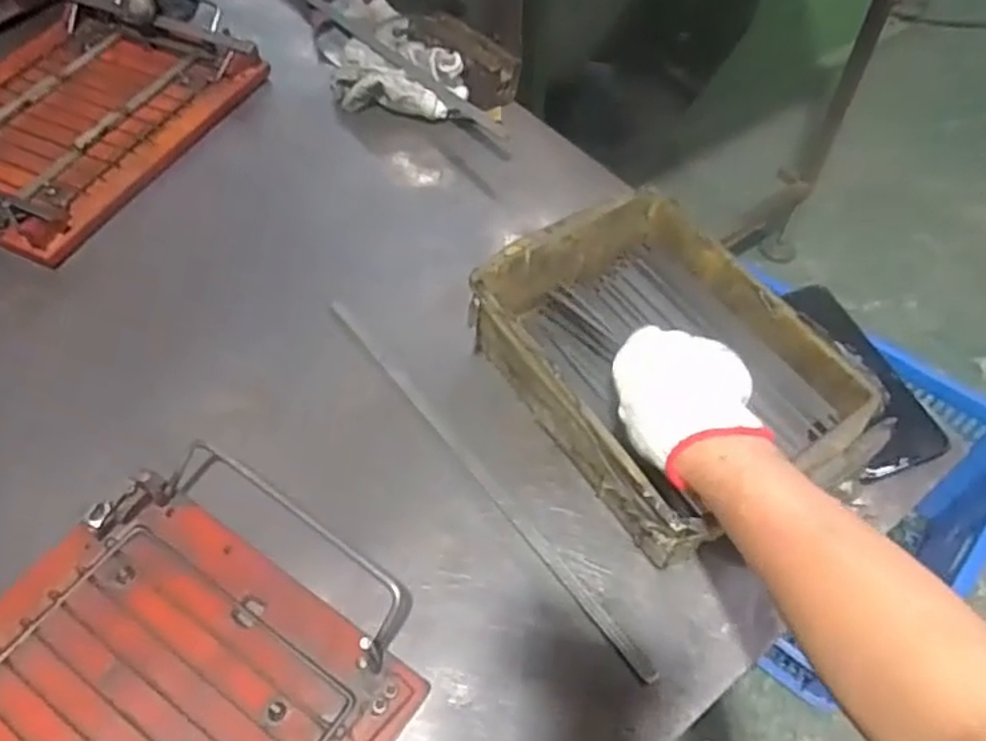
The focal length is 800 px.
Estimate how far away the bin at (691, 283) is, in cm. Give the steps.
Endpoints: (603, 205), (838, 486)
Physical span: about 25.9 cm
Span in the image = sqrt((838 - 603)^2 + (486 - 205)^2) = 366 px
Depth = focal length * physical span / span in the image = 800 * 25.9 / 366 = 56.6 cm
